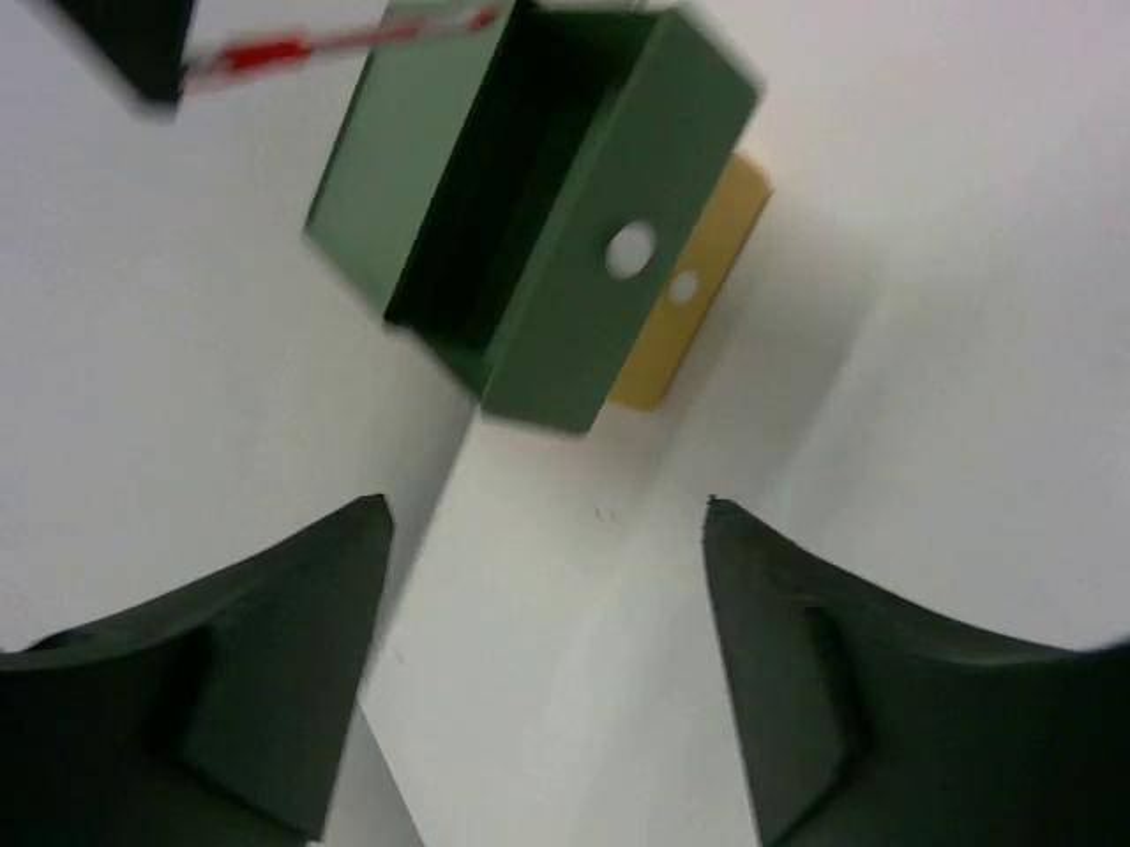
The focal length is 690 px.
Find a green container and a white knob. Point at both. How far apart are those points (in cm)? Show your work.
Green container: at (500, 150), depth ≈ 37.7 cm
White knob: at (632, 246), depth ≈ 30.2 cm
Difference in the image plane ≈ 9.7 cm
Depth difference = 37.7 − 30.2 = 7.5 cm
Distance = √(difference in the image plane² + depth difference²) = √(9.7² + 7.5²) = 12.3 cm
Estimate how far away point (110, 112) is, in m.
0.521
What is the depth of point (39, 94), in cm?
49.7
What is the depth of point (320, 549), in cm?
11.0
